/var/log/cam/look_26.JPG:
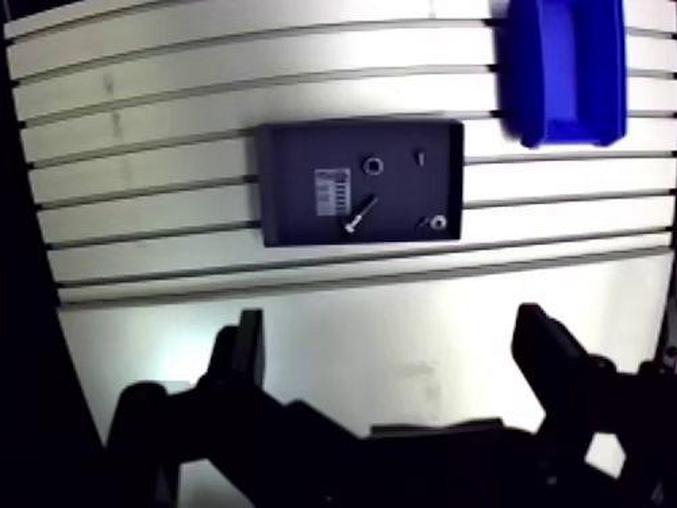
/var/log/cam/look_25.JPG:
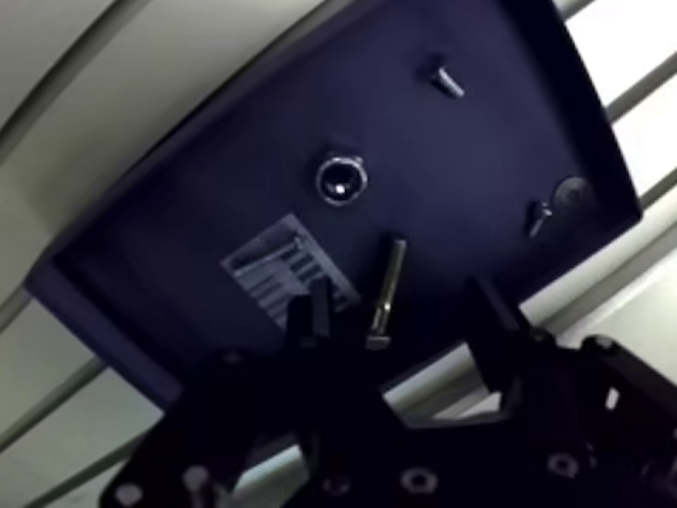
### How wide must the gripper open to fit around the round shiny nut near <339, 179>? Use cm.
1.8 centimetres

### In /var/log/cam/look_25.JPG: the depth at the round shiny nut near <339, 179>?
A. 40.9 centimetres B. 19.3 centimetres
B

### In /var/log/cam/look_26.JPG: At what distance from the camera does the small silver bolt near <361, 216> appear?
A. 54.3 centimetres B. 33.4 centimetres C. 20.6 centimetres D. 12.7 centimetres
A

